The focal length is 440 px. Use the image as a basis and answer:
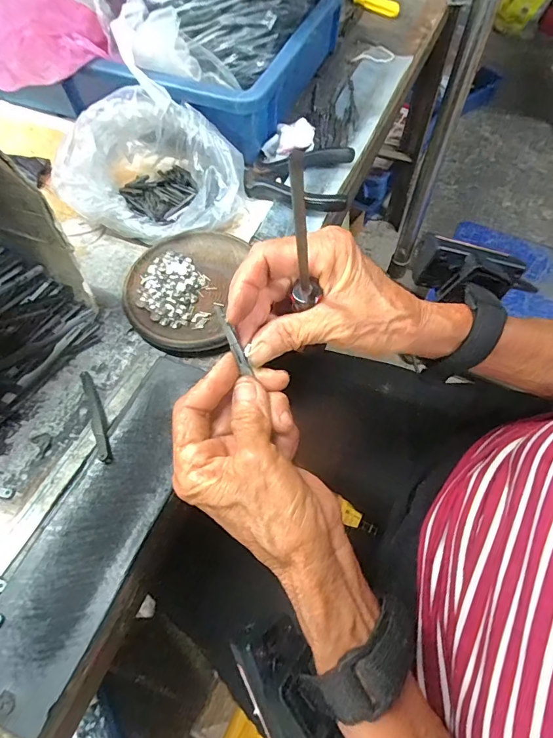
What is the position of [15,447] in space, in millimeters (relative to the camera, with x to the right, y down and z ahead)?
(-177, 53, 297)

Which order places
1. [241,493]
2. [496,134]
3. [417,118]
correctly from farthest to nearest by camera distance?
[496,134]
[417,118]
[241,493]

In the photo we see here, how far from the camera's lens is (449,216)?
51.36 inches

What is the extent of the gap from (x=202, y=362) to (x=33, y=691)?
0.689 feet

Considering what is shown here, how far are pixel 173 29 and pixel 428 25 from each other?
36.6cm

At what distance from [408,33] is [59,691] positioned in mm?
729

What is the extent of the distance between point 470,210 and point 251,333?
1.305 m

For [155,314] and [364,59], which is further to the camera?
[364,59]

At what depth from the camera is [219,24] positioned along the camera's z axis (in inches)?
15.86

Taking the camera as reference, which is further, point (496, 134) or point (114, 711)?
point (496, 134)

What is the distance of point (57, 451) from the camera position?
0.295 meters

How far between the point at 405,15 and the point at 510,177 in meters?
1.001

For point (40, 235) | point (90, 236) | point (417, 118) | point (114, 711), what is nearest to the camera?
point (40, 235)

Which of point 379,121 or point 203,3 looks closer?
point 203,3

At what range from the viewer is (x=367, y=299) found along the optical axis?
0.239 meters

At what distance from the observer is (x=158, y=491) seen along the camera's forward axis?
0.880 feet

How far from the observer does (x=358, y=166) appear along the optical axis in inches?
17.63

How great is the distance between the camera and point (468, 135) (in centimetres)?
150.0

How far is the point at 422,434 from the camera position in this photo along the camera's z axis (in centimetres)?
39.9

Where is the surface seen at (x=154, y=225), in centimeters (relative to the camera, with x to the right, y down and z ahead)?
(-10.5, -12.3, 37.5)

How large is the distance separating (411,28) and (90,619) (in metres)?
0.708

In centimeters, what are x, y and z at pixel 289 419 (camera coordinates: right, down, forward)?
(0.7, 2.8, 24.2)

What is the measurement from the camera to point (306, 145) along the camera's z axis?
433 millimetres
